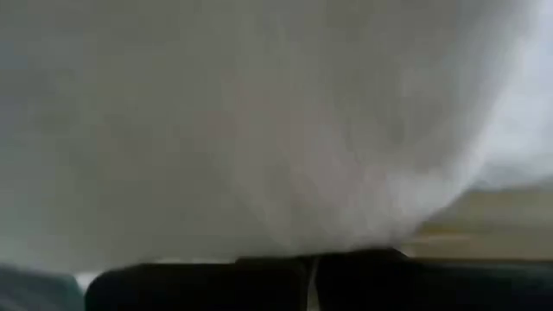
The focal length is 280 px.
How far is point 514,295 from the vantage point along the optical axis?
0.036 metres

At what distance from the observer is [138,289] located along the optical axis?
0.035 m

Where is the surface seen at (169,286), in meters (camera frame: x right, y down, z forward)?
(-0.014, 0.016, 0.035)

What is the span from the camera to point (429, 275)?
0.036m

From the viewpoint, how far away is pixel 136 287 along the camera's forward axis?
3.5cm

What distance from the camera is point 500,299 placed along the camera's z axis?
0.036m

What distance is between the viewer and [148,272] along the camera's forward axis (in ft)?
0.116

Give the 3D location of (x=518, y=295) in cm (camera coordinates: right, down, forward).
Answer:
(3.1, 1.8, 3.6)

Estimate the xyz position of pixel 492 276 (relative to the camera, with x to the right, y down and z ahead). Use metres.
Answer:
(0.027, 0.015, 0.036)

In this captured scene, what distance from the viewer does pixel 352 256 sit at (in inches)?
2.44

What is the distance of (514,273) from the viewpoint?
0.117 ft

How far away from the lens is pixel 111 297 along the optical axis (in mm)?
36
